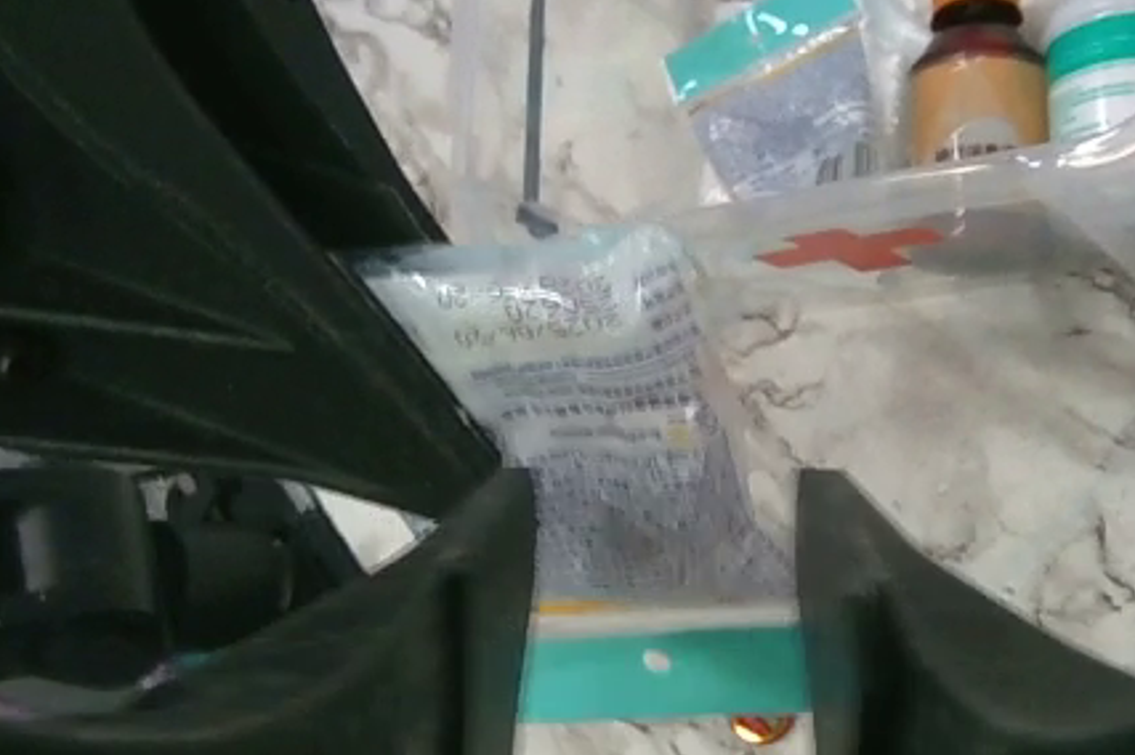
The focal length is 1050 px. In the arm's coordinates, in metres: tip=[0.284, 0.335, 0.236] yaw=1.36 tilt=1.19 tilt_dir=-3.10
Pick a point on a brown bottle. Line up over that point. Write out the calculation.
Brown bottle: at (979, 78)
Where the gripper would land: (666, 484)
Gap right in the image ≈ 0.002 m
Gap up in the image ≈ 0.139 m
Image right, in the arm's axes = (cos(yaw), sin(yaw)) = (cos(1.36), sin(1.36)) = (0.209, 0.978)
Image up, in the arm's axes = (-sin(yaw), cos(yaw)) = (-0.978, 0.209)
Move = gap right × image right + gap up × image up = 0.002 × (0.209, 0.978) + 0.139 × (-0.978, 0.209) = (-0.136, 0.031) m
Target = tip + move = (0.284, 0.335) + (-0.136, 0.031) = (0.148, 0.366) m
Distance to move = √((-0.136)² + 0.031²) = 0.139 m
Lined up before the move (within 0.02 m)? 0.139 ≥ 0.02, so no
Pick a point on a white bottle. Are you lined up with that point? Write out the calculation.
White bottle: at (1109, 46)
Where the gripper would land: (666, 484)
Gap right in the image ≈ 0.041 m
Gap up in the image ≈ 0.137 m
Image right, in the arm's axes = (cos(yaw), sin(yaw)) = (cos(1.36), sin(1.36)) = (0.209, 0.978)
Image up, in the arm's axes = (-sin(yaw), cos(yaw)) = (-0.978, 0.209)
Move = gap right × image right + gap up × image up = 0.041 × (0.209, 0.978) + 0.137 × (-0.978, 0.209) = (-0.125, 0.069) m
Target = tip + move = (0.284, 0.335) + (-0.125, 0.069) = (0.159, 0.404) m
Distance to move = √((-0.125)² + 0.069²) = 0.143 m
Lined up (within 0.02 m)? 0.143 ≥ 0.02, so no
